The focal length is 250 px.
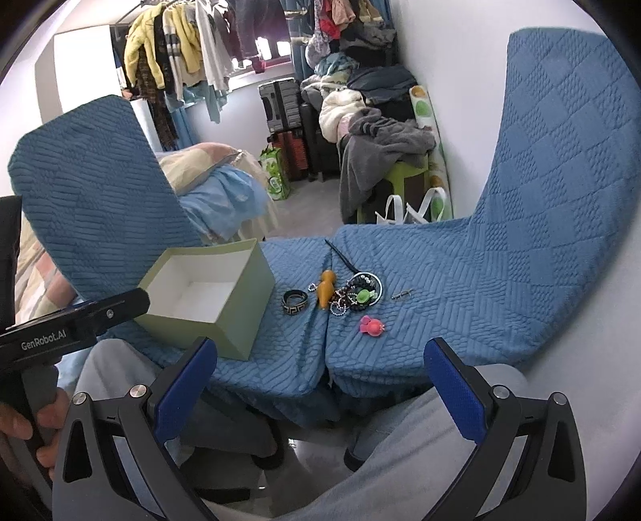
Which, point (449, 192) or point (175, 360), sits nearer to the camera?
point (175, 360)

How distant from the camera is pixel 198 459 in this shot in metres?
0.528

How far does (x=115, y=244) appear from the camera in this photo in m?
0.355

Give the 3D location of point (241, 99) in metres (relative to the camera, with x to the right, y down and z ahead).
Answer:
(-0.730, -1.598, 1.850)

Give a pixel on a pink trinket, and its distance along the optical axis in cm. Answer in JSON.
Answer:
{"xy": [371, 326], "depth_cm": 35.4}

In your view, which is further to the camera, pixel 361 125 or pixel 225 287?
pixel 361 125

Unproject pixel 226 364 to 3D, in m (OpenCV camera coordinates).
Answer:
(-0.149, 0.159, 0.360)

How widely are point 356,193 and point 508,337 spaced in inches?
32.28

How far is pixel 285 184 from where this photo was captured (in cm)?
168.5

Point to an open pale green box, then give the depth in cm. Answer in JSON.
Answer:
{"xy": [240, 317], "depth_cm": 35.0}

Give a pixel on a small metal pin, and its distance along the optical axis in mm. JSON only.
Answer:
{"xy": [402, 294], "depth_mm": 412}

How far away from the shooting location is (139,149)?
0.400m

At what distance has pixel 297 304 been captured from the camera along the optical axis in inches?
16.33

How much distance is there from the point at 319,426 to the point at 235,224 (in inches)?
28.07

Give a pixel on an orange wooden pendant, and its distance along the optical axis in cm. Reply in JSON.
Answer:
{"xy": [325, 291], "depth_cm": 41.0}

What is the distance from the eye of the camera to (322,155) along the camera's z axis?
1627mm

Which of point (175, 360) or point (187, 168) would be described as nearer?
point (175, 360)

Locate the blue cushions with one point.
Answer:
(541, 241)

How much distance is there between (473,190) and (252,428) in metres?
0.972

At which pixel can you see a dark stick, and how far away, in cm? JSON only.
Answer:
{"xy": [341, 256], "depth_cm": 49.3}

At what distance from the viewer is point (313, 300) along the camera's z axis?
428mm

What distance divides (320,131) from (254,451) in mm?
1735

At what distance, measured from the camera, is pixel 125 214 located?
38.1cm
